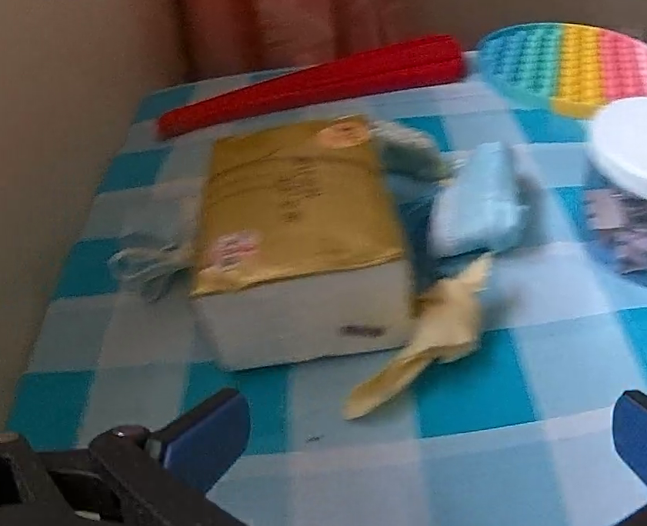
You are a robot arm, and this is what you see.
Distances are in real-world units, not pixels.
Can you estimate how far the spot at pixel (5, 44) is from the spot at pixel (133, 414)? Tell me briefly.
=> 23.3 centimeters or so.
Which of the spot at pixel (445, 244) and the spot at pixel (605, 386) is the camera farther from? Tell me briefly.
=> The spot at pixel (445, 244).
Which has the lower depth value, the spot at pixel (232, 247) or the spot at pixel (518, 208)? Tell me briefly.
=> Should be the spot at pixel (232, 247).
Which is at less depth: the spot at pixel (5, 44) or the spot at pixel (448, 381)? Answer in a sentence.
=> It looks like the spot at pixel (448, 381) is nearer.
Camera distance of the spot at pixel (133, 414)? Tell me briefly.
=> 27.1 centimeters or so.
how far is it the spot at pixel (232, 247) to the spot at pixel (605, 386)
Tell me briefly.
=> approx 18.3 centimeters
